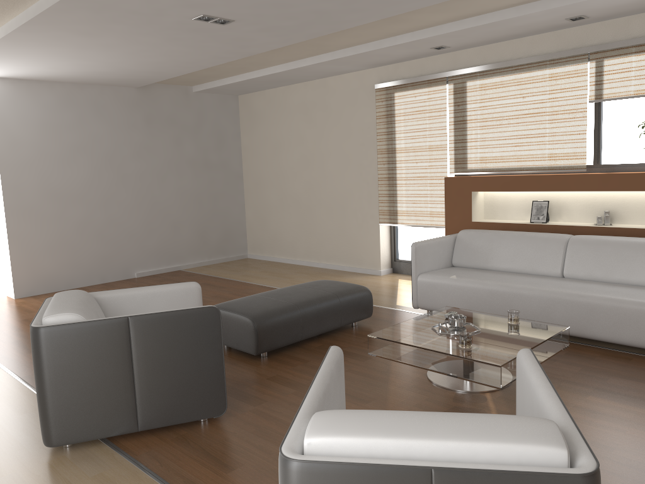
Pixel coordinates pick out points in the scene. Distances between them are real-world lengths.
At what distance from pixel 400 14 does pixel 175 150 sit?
4244mm

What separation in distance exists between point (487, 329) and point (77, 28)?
148 inches

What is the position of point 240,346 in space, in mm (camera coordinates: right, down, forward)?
(-599, 765, 4074)

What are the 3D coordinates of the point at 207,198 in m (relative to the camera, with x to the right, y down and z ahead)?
(-1.70, -0.64, 8.26)

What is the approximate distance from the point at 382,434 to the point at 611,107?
481 cm

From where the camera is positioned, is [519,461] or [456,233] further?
[456,233]

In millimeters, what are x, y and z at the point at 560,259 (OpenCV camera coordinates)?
(1981, 144, 4653)

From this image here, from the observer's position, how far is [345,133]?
279 inches

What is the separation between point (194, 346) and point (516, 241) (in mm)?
3182

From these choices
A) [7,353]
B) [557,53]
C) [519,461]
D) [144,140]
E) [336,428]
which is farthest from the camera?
[144,140]

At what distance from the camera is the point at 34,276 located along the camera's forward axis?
6.63 meters

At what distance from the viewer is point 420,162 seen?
633cm

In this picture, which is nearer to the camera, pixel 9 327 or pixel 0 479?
pixel 0 479

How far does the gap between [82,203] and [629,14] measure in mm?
6185

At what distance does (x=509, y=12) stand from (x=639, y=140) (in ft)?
5.44

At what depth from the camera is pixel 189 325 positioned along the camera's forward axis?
2896 millimetres

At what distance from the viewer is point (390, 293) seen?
19.5 feet

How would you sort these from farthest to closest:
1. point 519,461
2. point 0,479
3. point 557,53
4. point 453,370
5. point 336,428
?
1. point 557,53
2. point 453,370
3. point 0,479
4. point 336,428
5. point 519,461

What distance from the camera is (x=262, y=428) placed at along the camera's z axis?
9.71ft

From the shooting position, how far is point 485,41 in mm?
5442

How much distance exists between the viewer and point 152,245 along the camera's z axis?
7681 millimetres

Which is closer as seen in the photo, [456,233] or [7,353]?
[7,353]

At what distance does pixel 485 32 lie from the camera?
16.6 feet
